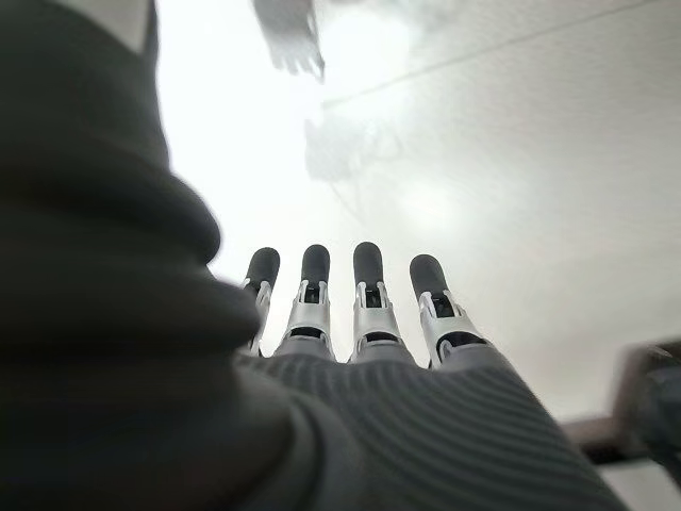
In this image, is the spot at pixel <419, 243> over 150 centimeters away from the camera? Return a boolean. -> false
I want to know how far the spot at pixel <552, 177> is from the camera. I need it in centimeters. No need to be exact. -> I'd say 57 centimeters.
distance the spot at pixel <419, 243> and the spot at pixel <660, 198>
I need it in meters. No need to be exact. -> Approximately 0.43 meters.
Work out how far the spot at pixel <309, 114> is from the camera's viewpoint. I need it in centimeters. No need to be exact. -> Looks like 56 centimeters.
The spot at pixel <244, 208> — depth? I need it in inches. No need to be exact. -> Approximately 27 inches.
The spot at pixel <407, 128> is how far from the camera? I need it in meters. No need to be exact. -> It's 0.56 meters away.
